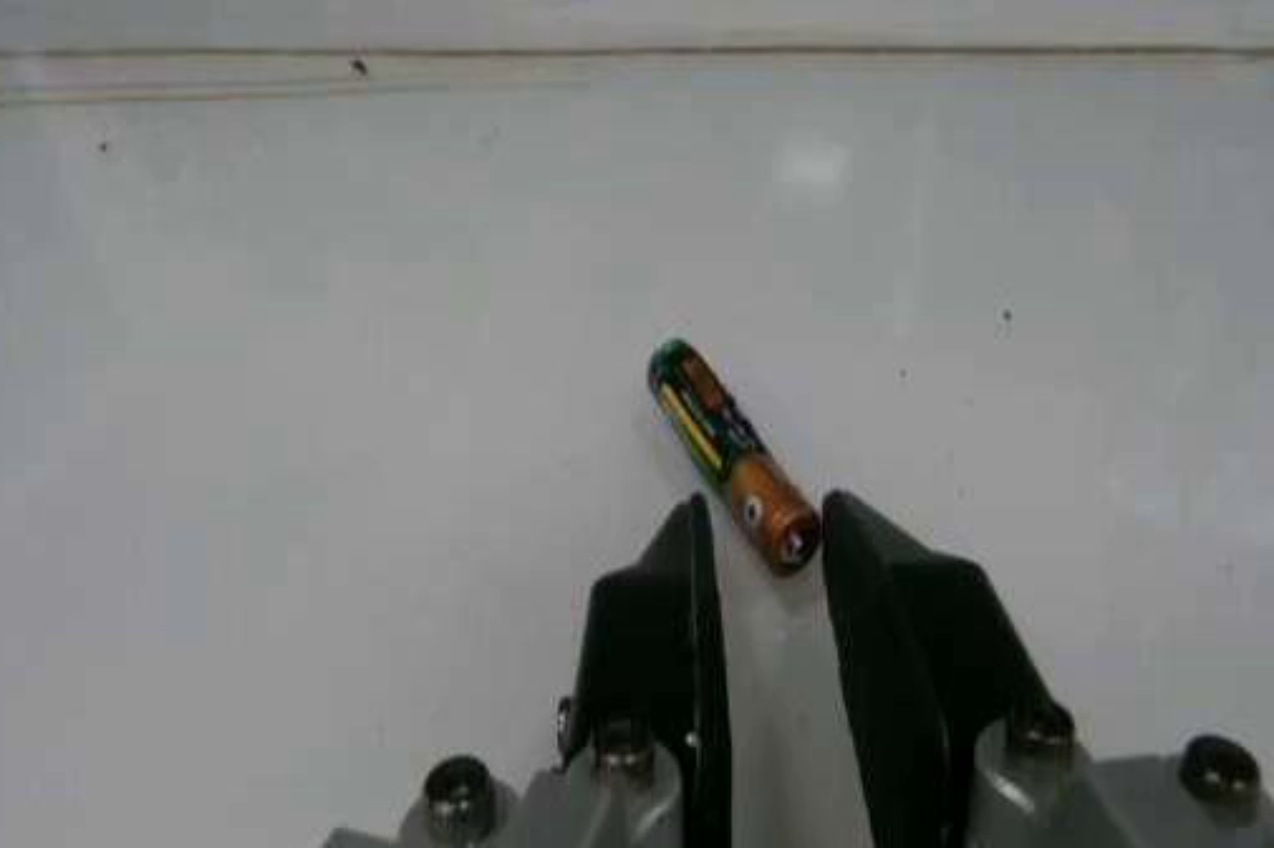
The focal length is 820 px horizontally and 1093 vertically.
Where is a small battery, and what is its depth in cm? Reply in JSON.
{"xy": [727, 450], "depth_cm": 13.1}
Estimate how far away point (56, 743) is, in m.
0.124
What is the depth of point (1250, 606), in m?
0.121
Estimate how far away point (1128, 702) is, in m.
0.114
